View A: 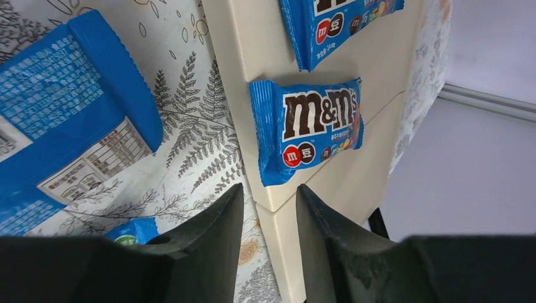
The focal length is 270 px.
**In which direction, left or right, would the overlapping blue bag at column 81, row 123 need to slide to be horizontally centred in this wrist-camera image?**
Right

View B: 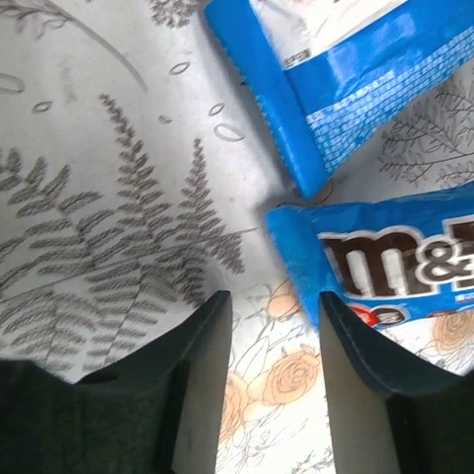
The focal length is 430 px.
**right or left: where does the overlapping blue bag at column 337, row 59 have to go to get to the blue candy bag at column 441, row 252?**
Right

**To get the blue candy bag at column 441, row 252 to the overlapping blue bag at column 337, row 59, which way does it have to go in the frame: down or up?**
Up

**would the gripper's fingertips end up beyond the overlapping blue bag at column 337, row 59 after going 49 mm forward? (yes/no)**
Yes

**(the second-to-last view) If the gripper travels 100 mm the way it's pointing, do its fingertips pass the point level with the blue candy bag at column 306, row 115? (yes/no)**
Yes

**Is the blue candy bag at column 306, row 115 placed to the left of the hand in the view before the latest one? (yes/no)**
No

